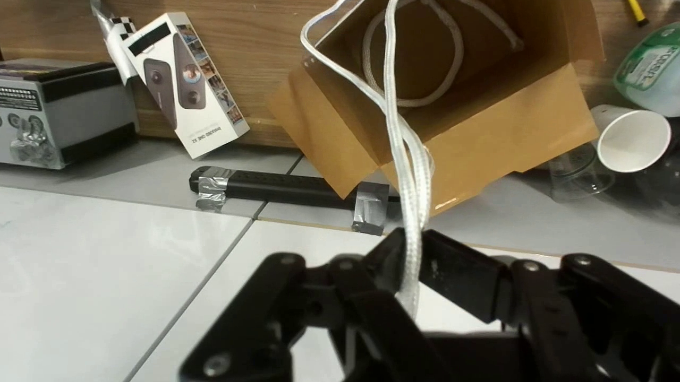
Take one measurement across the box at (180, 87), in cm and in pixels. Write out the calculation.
Actual size: about 12.2 cm
Edge pixels: (156, 101), (215, 67)
Size in pixels = sqrt((215 - 156)^2 + (101 - 67)^2) = 68 px
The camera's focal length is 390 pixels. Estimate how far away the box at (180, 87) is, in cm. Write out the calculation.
Distance from the camera = focal length * actual size / size in pixels = 390 * 12.2 / 68 = 70.0 cm
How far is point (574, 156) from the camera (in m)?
0.609
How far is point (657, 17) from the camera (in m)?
0.571
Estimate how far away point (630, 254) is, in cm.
51.8
